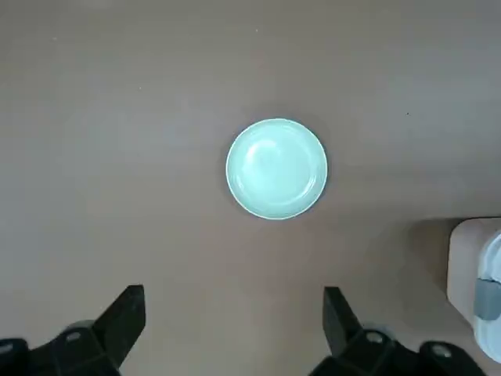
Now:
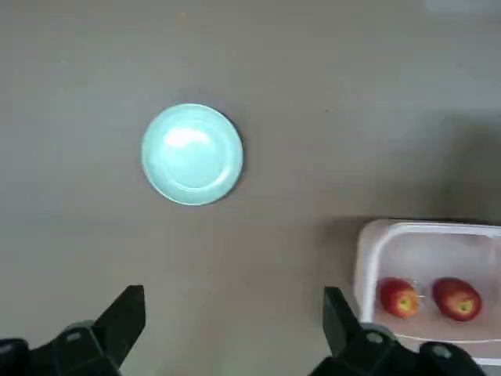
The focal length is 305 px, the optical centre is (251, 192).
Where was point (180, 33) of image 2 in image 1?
[257, 49]
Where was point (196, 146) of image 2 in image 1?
[279, 160]
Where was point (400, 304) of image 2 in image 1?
out of view
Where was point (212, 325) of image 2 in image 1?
[301, 337]
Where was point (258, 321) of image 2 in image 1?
hidden
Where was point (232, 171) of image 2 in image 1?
[316, 184]
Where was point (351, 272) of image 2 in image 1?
[441, 276]
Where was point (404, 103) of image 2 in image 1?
[491, 100]
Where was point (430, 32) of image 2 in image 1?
out of view
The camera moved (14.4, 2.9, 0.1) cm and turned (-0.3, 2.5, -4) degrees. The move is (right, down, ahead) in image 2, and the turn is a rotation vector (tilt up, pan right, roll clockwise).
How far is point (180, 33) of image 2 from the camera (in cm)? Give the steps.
Same point in image 1: (257, 49)
Lens distortion: small
With the camera's turn undone = (257, 49) rotated by (0.3, -2.5, 4) degrees = (254, 47)
Disparity in x = 254 - 180 = 74 px
Pixels from centre = 254 - 251 = 3 px
Depth = (focal length × move right - pixels from centre × move ahead) / disparity = (305 × 14.4 - 3 × 0.1) / 74 = (4392 - 0.3) / 74 = 4391.7 / 74 = 59.3 cm
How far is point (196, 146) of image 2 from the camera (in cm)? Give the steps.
Same point in image 1: (279, 160)
Lens distortion: small
With the camera's turn undone = (279, 160) rotated by (0.3, -2.5, 4) degrees = (268, 160)
Disparity in x = 268 - 196 = 72 px
Pixels from centre = 268 - 251 = 17 px
Depth = (focal length × move right - pixels from centre × move ahead) / disparity = (305 × 14.4 - 17 × 0.1) / 72 = (4392 - 1.7) / 72 = 4390.3 / 72 = 61.0 cm
